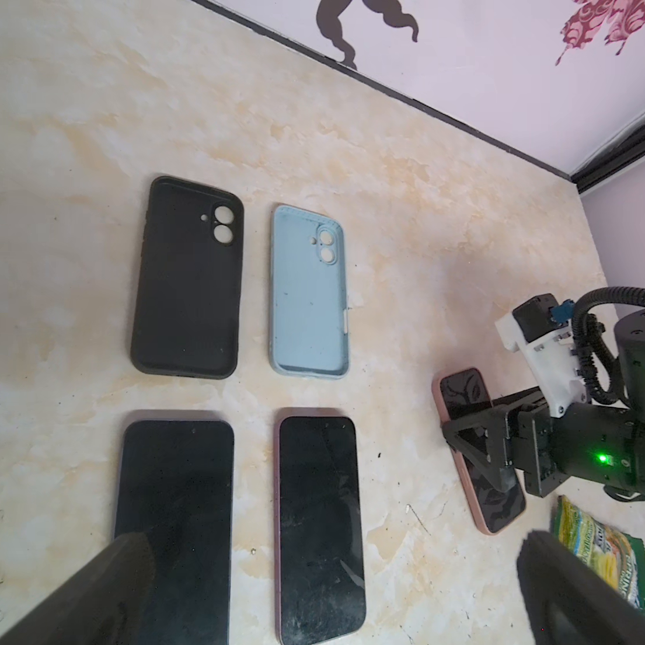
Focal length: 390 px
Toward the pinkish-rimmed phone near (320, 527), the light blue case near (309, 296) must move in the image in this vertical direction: down.
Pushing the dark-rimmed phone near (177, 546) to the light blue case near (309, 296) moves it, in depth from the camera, farther
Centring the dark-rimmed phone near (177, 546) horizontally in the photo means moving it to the right.
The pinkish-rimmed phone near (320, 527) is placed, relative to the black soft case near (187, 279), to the right in this shot.
